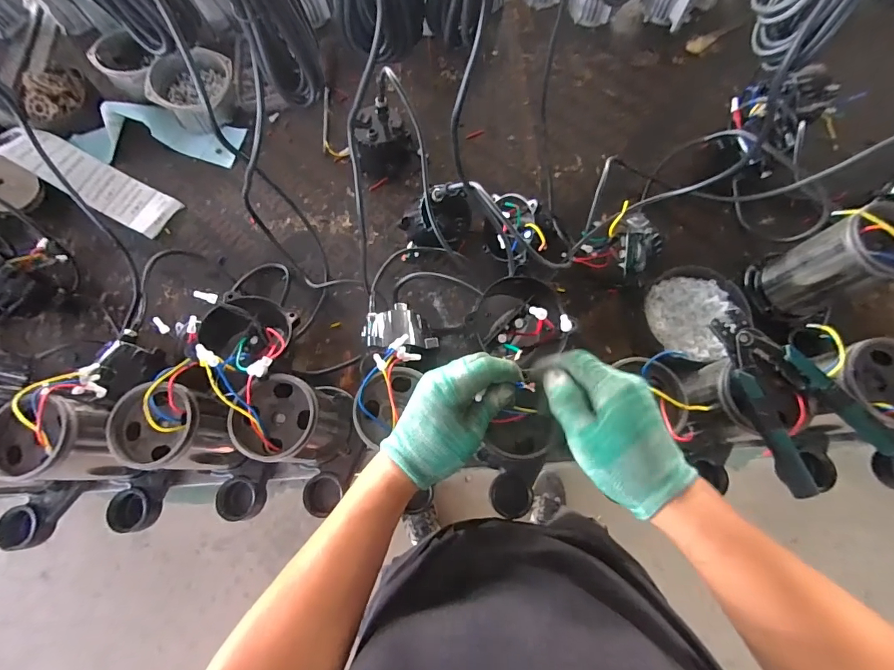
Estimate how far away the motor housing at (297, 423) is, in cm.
52.0
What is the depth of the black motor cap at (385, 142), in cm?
71.4
